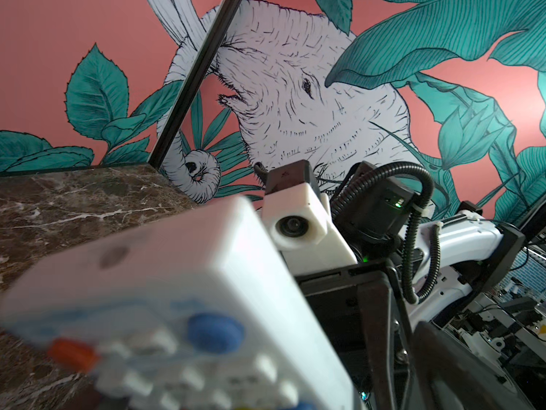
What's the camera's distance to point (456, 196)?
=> ~660 mm
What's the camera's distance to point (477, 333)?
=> ~1150 mm
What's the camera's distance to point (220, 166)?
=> ~845 mm
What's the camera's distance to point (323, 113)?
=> ~715 mm
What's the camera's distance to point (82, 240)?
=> ~483 mm
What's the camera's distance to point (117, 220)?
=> ~567 mm
